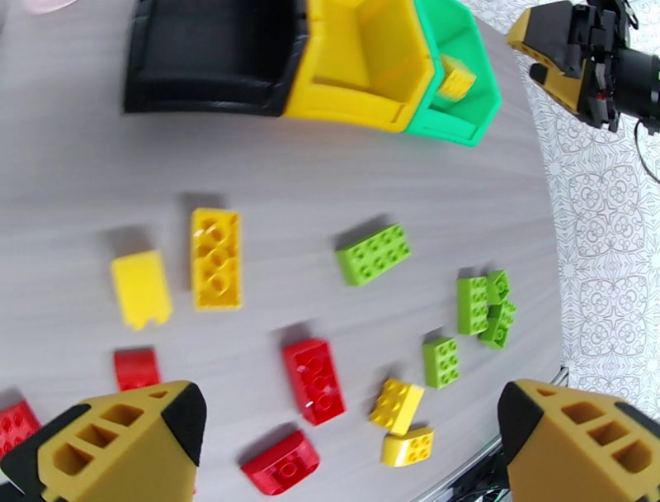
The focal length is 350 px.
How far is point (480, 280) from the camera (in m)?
0.37
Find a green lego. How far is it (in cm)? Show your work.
Position in the image: (374, 255)
Opposite edges: (366, 239), (383, 272)
Span in the image = √((383 - 366)² + (272 - 239)²) = 37 px
Real span ≈ 3.1 cm
Depth = focal length · real span / span in the image = 350 · 3.1 / 37 = 29.3 cm
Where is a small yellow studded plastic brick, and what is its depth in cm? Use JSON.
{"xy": [408, 448], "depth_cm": 29.3}
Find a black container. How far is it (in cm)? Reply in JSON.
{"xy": [200, 54], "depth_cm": 23.0}
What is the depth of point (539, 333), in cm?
51.3
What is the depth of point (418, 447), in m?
0.30
